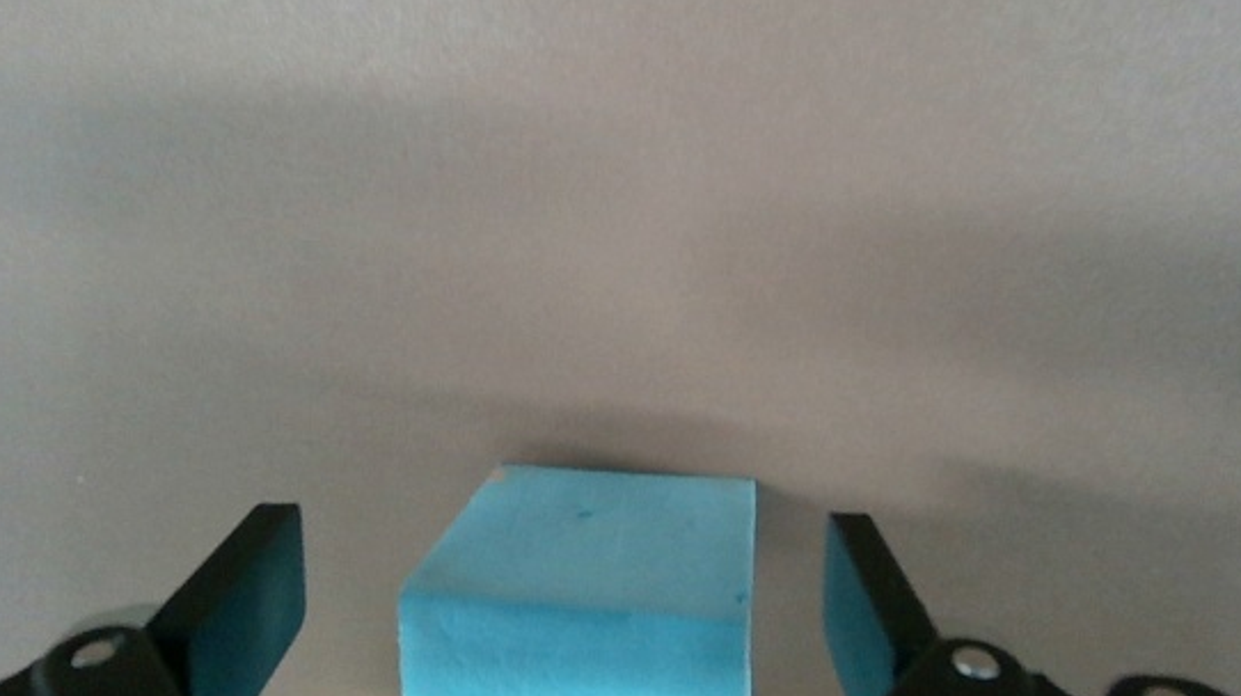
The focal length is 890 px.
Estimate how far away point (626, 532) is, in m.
0.18
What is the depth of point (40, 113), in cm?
21.9
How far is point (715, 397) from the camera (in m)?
0.20
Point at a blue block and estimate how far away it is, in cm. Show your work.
Position in the image: (575, 621)
Edge pixels: (399, 612), (749, 612)
Span in pixels = 749 − 399 = 350 px
Physical span ≈ 6.1 cm
Depth = focal length × physical span / span in pixels = 890 × 6.1 / 350 = 15.5 cm
